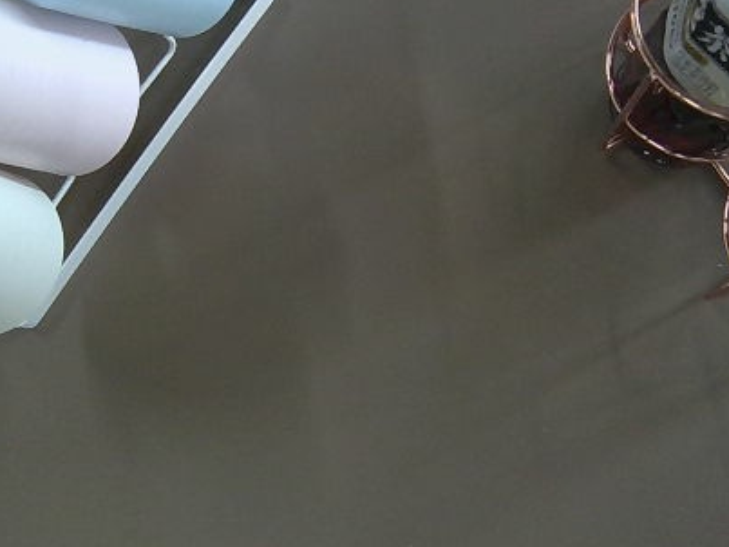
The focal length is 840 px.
Prompt: Quick one: depth of pixel 165,58 (cm)? A rough figure will do. Leave out the unit.
Response: 46

Prompt: For this image, is pixel 330,526 less than 64 centimeters away from the camera? Reply YES or NO.
Response: YES.

Prompt: Let me know whether pixel 335,500 is farther from the camera than 20 centimeters. Reply YES or NO.
Response: YES.

Prompt: depth from camera for pixel 60,524
I need it in cm. A rough figure will do. Leave out the unit.
Response: 44

Prompt: Using depth, how far is pixel 567,544 from pixel 245,390 (cm)? A rough figure will do. Leave out the unit.
Response: 17

